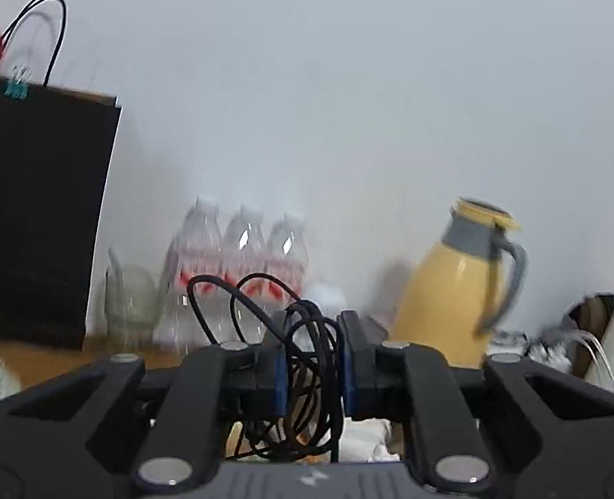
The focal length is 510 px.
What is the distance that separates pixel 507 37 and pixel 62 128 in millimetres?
712

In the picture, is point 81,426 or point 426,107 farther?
point 426,107

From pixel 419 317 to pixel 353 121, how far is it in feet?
0.96

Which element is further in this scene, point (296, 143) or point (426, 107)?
point (426, 107)

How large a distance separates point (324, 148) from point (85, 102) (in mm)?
350

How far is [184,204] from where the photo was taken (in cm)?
66.8

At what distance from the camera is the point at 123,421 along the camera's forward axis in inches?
3.15

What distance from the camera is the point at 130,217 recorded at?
646mm

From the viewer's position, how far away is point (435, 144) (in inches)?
31.02

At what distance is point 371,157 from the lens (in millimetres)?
751

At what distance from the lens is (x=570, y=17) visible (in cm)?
81.0

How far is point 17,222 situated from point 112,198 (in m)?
0.16

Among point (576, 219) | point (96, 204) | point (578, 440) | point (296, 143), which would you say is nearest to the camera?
point (578, 440)

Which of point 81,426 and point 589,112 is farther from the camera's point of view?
point 589,112

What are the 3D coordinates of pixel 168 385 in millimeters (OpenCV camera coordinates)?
(-27, 27, 93)

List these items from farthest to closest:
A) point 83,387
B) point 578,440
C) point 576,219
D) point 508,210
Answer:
1. point 576,219
2. point 508,210
3. point 83,387
4. point 578,440

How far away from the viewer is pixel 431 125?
772 mm

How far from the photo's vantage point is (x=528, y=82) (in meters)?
0.82

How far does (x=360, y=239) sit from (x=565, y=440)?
0.73m

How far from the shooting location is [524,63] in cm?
80.1

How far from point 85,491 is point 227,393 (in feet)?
0.14

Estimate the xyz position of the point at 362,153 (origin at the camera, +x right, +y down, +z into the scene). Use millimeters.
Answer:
(82, -142, 744)

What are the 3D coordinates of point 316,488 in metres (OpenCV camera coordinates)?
(0.001, 0.031, 0.060)
